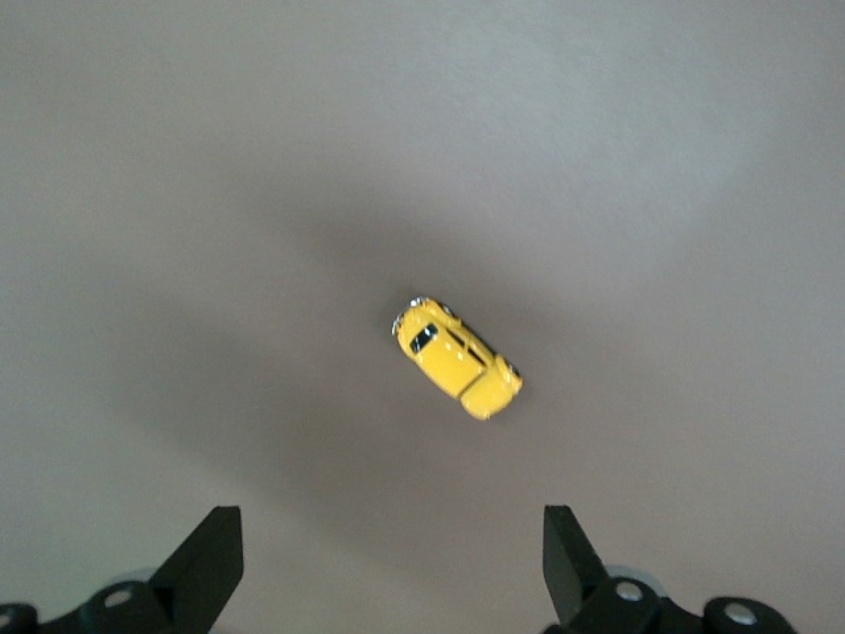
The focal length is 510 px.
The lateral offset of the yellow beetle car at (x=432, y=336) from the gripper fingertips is 1.4 centimeters right.
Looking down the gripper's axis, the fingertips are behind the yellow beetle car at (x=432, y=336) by 21.1 centimeters.
